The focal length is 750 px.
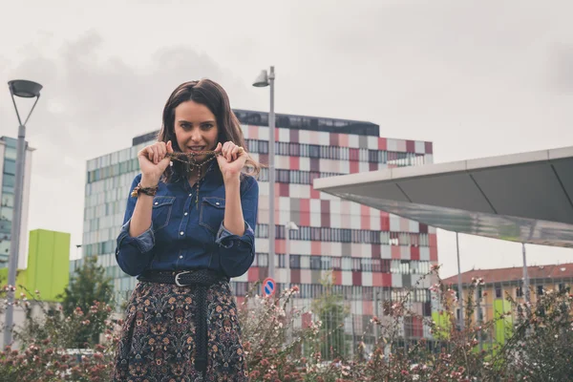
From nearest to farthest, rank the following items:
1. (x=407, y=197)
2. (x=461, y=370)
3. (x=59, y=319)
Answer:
(x=461, y=370)
(x=59, y=319)
(x=407, y=197)

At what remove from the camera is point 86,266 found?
37.8m

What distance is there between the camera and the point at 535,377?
24.8 feet

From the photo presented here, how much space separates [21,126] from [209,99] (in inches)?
509

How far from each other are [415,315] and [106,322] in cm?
329

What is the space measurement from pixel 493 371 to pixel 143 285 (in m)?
5.43

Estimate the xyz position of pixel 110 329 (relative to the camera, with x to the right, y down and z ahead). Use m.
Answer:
(-1.83, 1.44, 7.82)

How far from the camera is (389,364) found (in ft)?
22.8

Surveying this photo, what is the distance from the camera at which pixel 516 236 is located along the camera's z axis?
16672mm

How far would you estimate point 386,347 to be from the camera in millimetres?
7754

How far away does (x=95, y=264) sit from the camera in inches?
1599

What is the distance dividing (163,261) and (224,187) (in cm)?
33

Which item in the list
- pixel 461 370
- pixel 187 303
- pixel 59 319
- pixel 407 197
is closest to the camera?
pixel 187 303

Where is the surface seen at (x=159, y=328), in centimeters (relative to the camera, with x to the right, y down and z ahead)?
(-40, 43, 235)

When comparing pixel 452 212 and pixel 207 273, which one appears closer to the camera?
pixel 207 273

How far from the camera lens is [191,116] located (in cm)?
258

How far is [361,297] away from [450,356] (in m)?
11.5

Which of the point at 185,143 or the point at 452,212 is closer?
the point at 185,143

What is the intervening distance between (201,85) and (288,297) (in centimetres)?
547

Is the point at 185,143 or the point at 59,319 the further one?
the point at 59,319

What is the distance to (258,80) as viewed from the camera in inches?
795

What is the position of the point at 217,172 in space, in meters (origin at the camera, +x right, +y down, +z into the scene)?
(-0.24, -0.07, 2.64)

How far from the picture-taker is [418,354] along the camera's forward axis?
7.48 meters
